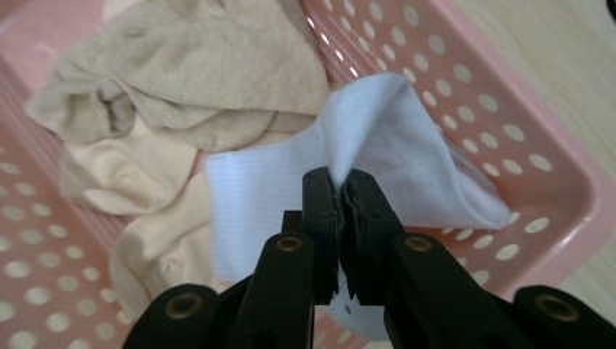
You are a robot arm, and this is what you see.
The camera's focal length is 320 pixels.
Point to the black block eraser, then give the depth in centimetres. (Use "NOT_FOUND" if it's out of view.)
NOT_FOUND

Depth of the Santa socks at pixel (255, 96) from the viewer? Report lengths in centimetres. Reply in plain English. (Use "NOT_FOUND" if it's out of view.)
NOT_FOUND

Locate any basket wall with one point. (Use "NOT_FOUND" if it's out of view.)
(509, 131)

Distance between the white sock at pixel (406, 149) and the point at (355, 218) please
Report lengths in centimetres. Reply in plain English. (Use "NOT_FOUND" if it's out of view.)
6.8 centimetres

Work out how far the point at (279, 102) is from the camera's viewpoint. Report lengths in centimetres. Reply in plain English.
Maybe 16.7 centimetres.

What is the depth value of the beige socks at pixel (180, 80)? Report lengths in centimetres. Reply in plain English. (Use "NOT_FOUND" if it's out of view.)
The camera is 16.8 centimetres from the beige socks at pixel (180, 80).

